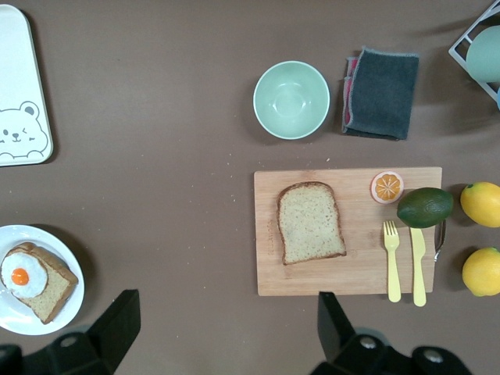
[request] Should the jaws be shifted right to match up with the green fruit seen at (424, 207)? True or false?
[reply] True
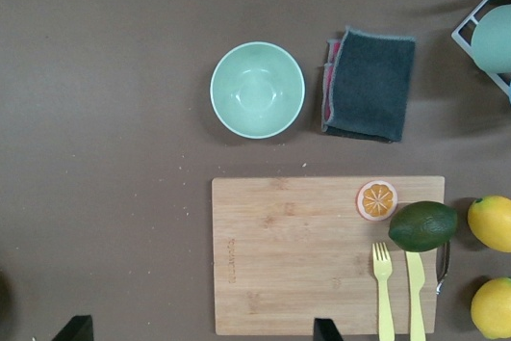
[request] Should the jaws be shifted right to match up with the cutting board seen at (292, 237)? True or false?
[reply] True
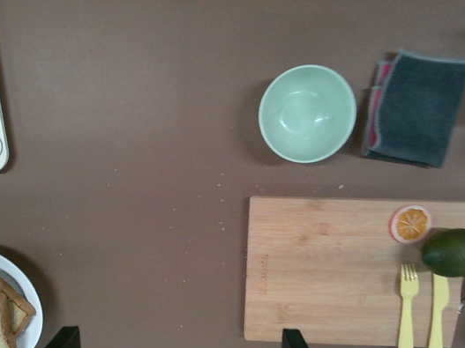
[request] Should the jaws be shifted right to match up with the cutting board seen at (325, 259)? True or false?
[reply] True
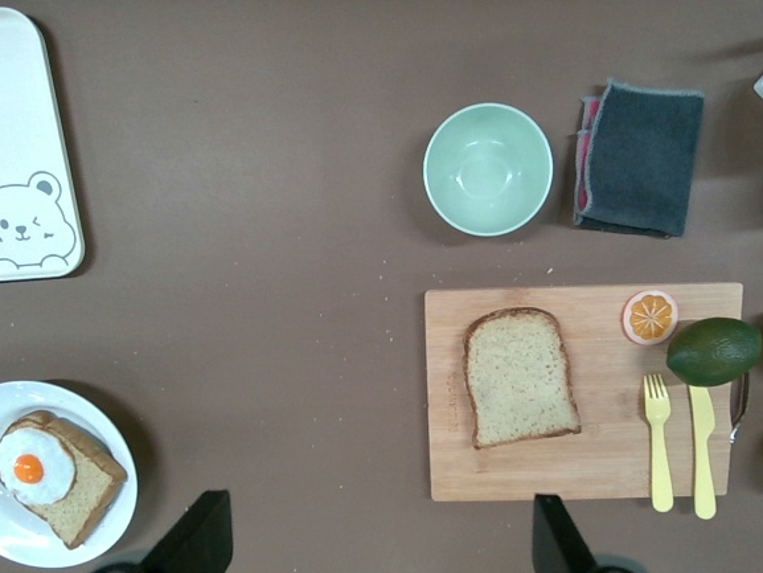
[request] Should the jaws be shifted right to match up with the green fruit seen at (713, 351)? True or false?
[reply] True
